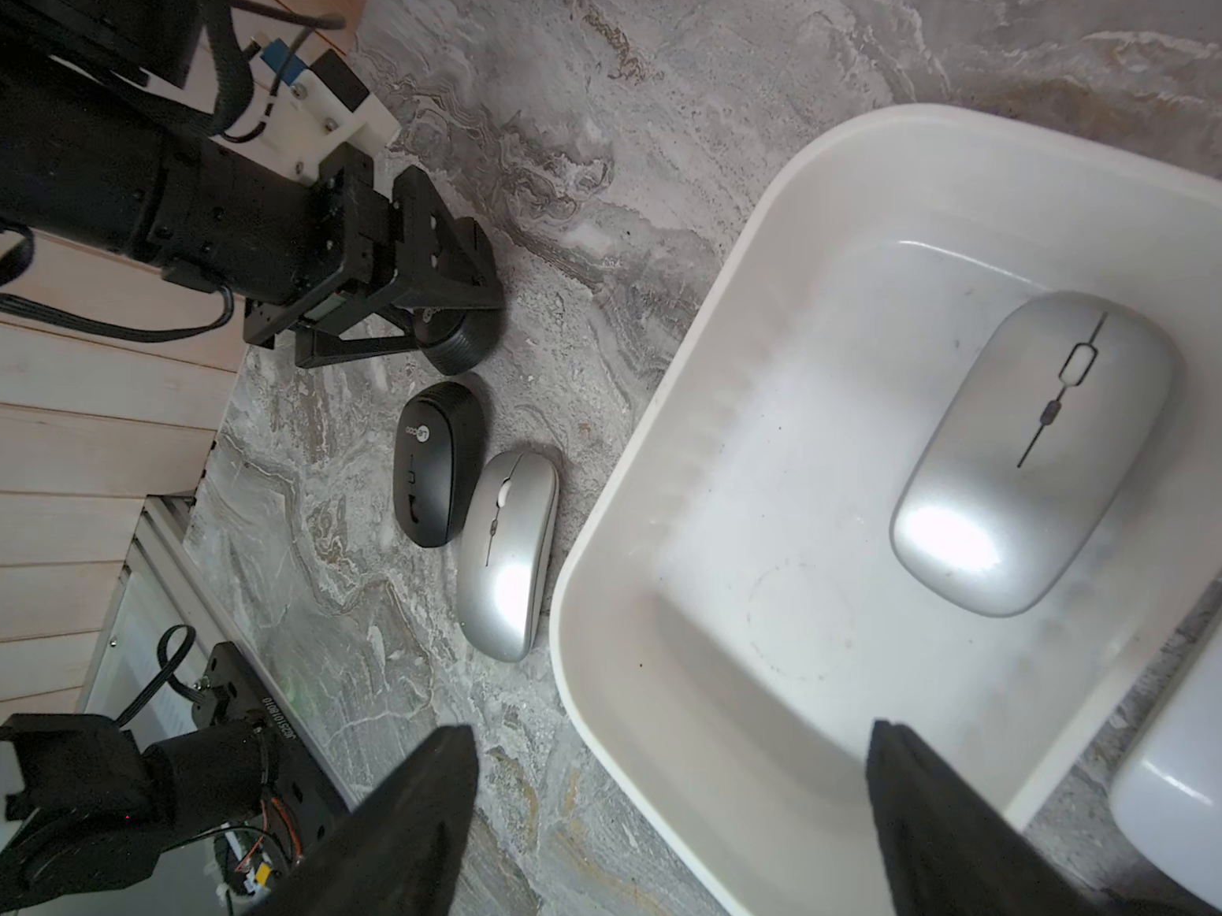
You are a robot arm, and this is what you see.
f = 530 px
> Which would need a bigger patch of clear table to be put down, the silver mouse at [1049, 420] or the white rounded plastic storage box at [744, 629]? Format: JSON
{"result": "the white rounded plastic storage box"}
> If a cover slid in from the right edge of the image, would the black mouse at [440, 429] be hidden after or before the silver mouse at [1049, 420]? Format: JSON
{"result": "after"}
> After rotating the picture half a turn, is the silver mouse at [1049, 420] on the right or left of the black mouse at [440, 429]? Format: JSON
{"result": "left"}
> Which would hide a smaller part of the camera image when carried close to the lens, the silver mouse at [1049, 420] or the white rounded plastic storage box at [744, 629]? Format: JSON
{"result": "the silver mouse"}
